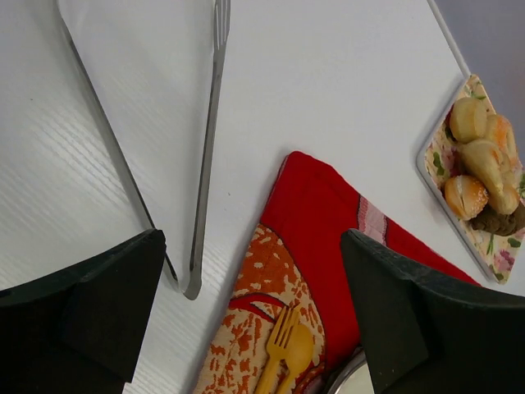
To bring the tool in line with the bread near (465, 193), nudge it right.
In the pointing direction, the distance still to close between the jaws and the bread near (465, 193) is 18.9 centimeters.
